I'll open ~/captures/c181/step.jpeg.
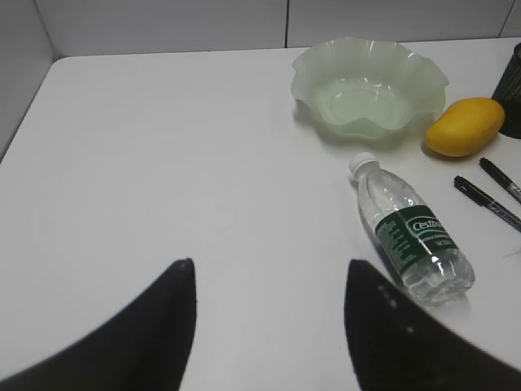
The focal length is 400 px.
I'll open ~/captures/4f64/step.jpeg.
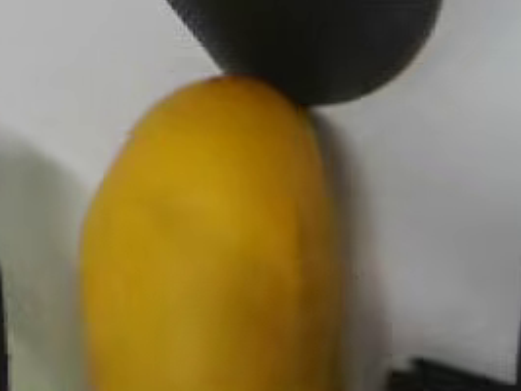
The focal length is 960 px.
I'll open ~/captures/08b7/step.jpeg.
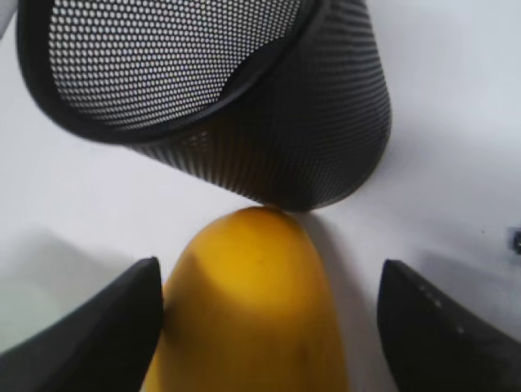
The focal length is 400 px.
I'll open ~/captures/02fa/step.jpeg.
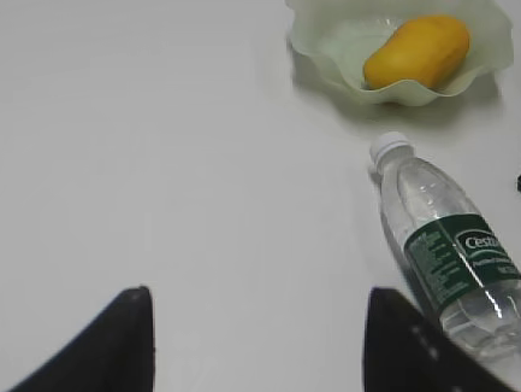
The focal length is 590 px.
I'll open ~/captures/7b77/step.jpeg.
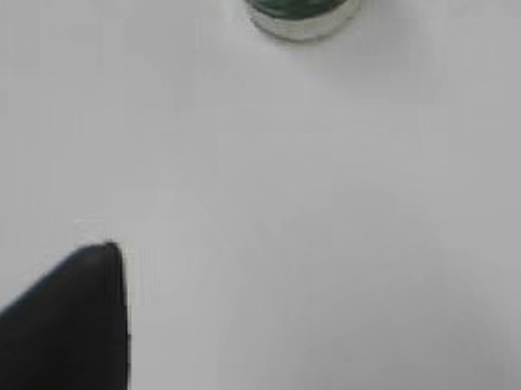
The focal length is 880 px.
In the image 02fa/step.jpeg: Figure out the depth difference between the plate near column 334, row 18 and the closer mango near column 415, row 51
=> approximately 8.9 cm
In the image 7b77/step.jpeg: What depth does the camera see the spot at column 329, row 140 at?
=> approximately 39.2 cm
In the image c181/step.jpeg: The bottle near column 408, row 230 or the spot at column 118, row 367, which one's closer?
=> the spot at column 118, row 367
